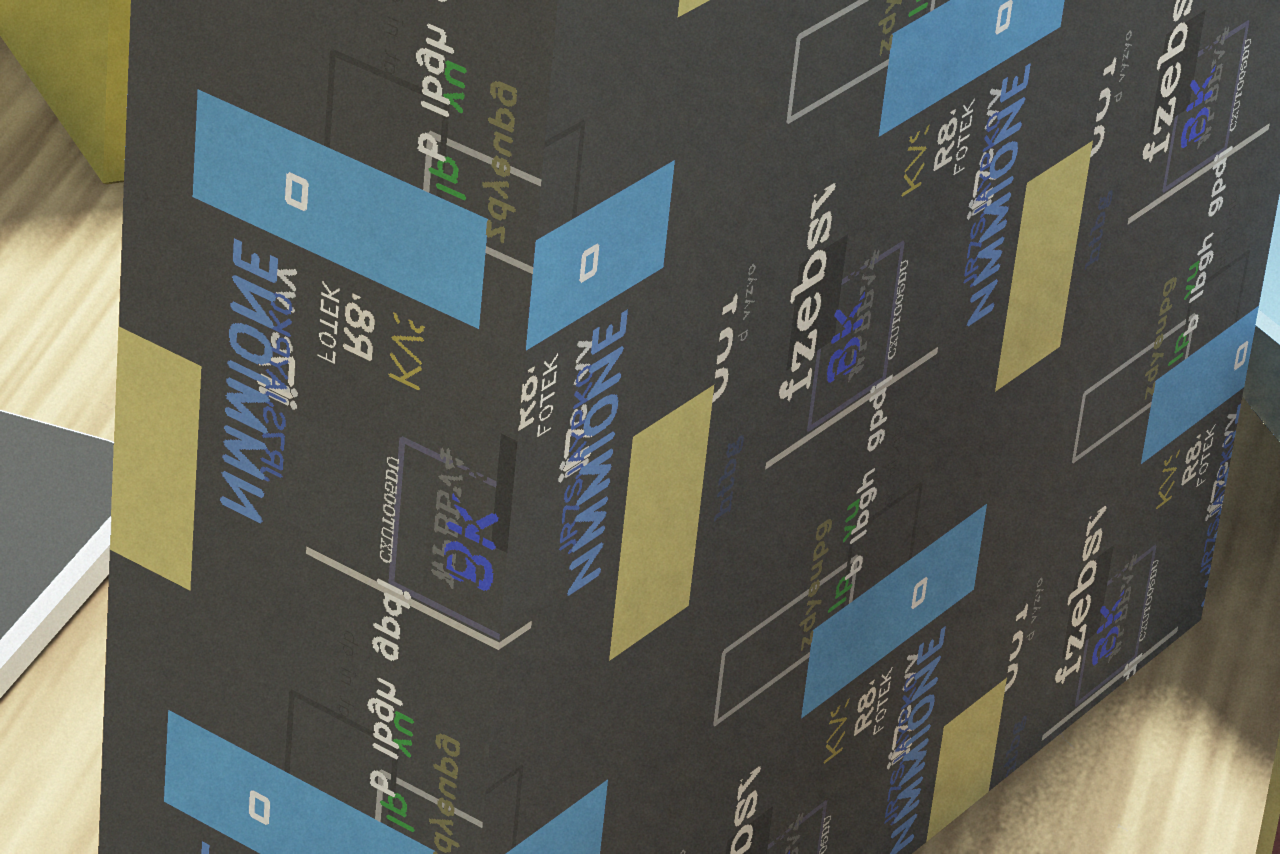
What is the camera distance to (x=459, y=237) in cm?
49.3

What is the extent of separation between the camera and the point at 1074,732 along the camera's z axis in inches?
25.90

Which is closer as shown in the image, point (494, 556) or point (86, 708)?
point (494, 556)

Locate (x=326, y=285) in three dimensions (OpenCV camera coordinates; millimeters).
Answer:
(-34, -15, 508)

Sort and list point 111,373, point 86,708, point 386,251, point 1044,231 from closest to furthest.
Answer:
1. point 386,251
2. point 1044,231
3. point 86,708
4. point 111,373

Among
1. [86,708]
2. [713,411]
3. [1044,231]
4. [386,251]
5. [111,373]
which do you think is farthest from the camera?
[111,373]

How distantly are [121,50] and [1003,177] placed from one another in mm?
220

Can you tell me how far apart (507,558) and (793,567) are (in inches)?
2.64

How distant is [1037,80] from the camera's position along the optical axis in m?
0.570

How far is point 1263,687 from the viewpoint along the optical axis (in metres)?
0.671

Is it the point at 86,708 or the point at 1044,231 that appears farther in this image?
the point at 86,708

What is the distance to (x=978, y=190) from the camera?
56.8 centimetres

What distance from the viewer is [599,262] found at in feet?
1.639

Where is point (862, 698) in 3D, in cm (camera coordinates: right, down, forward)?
(2.8, 3.4, 59.7)

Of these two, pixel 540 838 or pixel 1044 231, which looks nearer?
pixel 540 838

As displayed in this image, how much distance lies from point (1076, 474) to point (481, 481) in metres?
0.141

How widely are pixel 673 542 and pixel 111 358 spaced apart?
20.1 cm

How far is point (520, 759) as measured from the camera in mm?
528

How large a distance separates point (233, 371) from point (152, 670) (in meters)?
0.046

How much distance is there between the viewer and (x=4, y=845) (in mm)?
614

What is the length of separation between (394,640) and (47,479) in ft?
0.530

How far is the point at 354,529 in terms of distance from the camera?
52.0cm

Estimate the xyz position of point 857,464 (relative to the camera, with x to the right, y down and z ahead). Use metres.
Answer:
(0.026, 0.005, 0.570)
